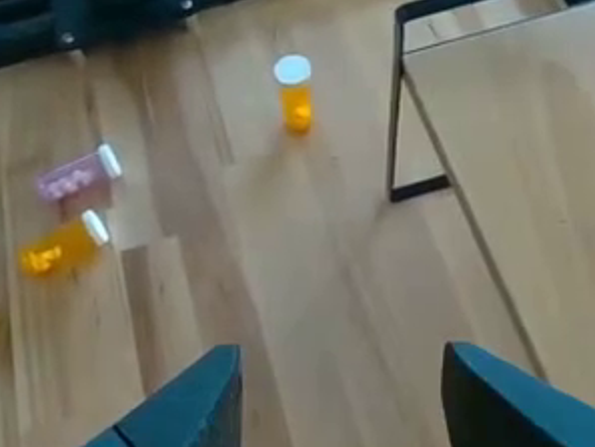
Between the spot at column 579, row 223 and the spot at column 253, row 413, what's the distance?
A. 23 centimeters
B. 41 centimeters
A
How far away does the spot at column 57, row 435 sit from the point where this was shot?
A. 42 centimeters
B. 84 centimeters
A
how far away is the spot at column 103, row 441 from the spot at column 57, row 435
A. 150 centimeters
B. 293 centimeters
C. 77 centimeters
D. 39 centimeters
D
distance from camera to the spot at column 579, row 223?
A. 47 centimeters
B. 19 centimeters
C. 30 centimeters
C
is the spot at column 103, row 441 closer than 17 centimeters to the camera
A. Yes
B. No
A
